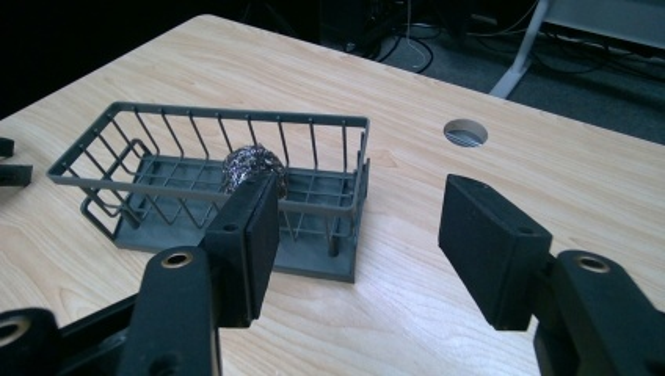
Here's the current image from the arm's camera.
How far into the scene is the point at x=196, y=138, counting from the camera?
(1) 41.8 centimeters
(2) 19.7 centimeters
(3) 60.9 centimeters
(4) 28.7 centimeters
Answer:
(1) 41.8 centimeters
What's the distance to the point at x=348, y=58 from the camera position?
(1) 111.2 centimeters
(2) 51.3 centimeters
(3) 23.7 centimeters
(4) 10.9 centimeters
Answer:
(2) 51.3 centimeters
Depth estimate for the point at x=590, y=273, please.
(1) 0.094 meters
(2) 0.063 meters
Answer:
(2) 0.063 meters
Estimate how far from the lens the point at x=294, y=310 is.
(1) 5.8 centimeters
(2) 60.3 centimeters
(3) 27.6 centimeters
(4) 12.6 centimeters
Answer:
(3) 27.6 centimeters
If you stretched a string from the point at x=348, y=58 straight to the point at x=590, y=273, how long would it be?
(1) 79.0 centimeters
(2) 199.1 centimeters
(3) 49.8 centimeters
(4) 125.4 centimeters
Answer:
(3) 49.8 centimeters
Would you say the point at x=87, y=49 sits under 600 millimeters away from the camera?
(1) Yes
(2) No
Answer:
(2) No
